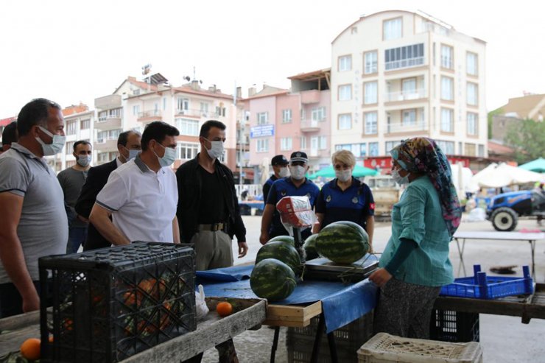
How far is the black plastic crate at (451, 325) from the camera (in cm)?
372.9
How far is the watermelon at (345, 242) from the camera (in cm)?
354.1
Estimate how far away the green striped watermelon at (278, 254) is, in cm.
334.6
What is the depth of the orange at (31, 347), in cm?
186.4
